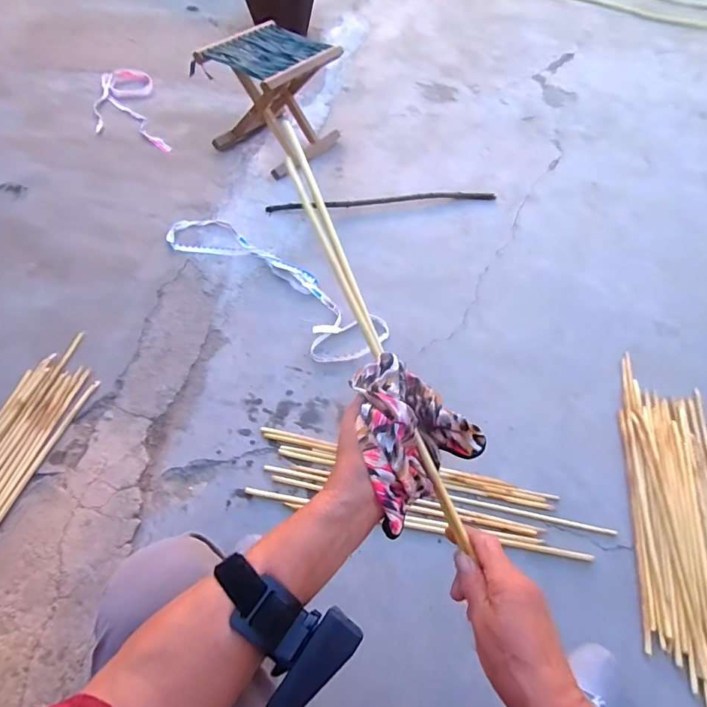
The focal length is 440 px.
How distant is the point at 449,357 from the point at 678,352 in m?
0.508

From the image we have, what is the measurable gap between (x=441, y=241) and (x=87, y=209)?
0.947 metres

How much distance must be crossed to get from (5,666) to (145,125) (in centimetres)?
141.2

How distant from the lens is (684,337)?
3.252 feet

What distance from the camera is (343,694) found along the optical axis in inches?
25.93

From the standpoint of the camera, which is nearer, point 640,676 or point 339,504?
point 339,504

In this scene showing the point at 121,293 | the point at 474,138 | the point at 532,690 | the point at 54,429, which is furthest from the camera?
the point at 474,138

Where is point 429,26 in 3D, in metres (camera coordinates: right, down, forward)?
(0.330, -1.412, 1.895)

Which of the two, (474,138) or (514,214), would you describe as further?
(474,138)

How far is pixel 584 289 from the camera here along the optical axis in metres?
1.083

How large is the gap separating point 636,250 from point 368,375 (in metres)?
1.119

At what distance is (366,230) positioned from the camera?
45.25 inches

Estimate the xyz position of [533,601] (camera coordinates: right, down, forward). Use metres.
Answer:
(0.130, 0.179, 0.317)

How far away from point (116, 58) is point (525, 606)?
7.142 feet

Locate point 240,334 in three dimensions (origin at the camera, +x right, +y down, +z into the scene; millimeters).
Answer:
(-249, -43, 964)

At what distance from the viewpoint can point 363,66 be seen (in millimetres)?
1686

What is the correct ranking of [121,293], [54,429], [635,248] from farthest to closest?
[635,248] → [121,293] → [54,429]

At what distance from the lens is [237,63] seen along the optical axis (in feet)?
3.703

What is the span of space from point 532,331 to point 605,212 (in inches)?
20.55

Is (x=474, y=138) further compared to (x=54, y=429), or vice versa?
(x=474, y=138)

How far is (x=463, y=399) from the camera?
0.900 m

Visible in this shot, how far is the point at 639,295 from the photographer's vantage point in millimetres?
1072

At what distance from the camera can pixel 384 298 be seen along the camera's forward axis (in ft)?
3.438
